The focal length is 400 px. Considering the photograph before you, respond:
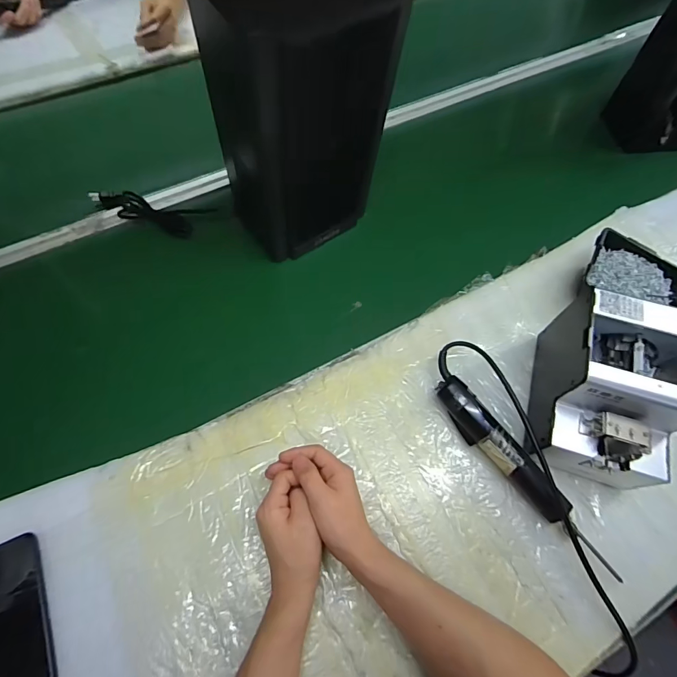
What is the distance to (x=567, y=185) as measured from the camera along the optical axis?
71.8 cm

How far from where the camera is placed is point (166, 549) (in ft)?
1.506

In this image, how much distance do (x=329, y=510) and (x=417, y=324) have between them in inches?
11.63

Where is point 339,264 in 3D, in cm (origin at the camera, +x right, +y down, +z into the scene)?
(0.2, -14.8, 80.0)

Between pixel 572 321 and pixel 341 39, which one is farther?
pixel 572 321

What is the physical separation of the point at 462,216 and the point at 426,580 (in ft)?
1.805

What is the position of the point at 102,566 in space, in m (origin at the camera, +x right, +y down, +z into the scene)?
(-0.267, 0.258, 0.451)

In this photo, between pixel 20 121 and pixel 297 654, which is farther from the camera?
pixel 20 121

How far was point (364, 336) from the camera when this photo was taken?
2.649 feet

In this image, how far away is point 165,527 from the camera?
1.533 feet

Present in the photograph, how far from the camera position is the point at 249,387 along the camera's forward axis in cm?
83.8

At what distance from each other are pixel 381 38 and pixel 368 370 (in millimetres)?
383

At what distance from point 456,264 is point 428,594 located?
505 mm

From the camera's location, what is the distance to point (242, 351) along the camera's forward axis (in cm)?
83.0

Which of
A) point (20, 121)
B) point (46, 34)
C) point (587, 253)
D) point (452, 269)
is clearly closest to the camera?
point (587, 253)

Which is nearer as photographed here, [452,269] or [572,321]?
[572,321]

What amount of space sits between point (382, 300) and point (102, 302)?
506 mm

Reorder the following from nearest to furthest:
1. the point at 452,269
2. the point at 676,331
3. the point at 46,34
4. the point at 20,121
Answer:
the point at 676,331 → the point at 452,269 → the point at 20,121 → the point at 46,34

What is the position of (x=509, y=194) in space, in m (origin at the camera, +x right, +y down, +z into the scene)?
(0.305, -0.257, 0.711)

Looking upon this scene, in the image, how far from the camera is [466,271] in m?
0.685

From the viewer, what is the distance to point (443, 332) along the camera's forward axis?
0.578 metres

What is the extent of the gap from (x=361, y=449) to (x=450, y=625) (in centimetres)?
20.1

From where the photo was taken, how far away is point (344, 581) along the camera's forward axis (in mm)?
446
